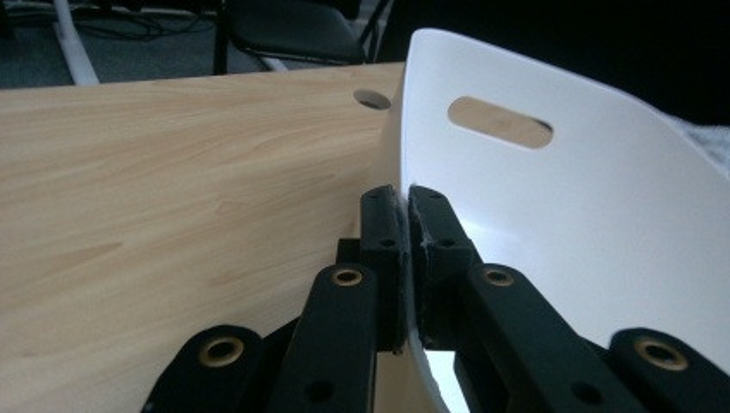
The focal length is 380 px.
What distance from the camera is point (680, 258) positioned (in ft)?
0.710

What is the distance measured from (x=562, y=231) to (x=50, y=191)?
365 millimetres

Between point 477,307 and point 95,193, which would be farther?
point 95,193

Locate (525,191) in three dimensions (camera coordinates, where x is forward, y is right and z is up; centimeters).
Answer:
(29.3, 12.6, 1.2)

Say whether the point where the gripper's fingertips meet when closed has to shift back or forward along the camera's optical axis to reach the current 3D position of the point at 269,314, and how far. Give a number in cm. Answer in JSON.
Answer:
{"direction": "forward", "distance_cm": 11.7}

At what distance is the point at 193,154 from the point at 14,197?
4.62 inches

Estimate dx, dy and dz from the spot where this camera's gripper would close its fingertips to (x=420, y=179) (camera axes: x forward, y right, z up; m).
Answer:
(0.177, 0.034, 0.029)

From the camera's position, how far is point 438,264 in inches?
3.01

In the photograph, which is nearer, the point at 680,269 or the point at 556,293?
the point at 680,269

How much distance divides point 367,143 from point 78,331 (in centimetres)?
29.0

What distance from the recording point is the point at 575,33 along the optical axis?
85.4 cm

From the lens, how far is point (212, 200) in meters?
0.284

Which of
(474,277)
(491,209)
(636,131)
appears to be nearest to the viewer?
(474,277)

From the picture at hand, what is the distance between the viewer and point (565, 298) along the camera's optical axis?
0.268 meters

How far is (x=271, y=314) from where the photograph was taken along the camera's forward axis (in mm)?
231

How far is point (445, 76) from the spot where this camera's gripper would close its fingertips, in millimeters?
177

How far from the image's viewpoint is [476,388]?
0.224 ft

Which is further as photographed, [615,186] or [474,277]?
[615,186]

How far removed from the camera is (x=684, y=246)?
0.711 ft

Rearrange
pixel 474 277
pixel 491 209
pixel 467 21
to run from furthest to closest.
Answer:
pixel 467 21 → pixel 491 209 → pixel 474 277

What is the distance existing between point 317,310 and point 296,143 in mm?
319

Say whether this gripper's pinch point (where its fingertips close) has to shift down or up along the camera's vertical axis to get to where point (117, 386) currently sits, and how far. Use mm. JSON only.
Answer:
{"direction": "down", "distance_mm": 80}

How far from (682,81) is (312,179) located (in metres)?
0.754

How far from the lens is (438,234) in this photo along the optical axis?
0.081 m

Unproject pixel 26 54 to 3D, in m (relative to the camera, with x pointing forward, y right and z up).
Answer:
(1.327, -1.207, 0.547)

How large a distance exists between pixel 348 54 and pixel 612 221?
90.5cm

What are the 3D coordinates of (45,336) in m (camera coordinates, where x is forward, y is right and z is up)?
(0.189, -0.162, -0.066)
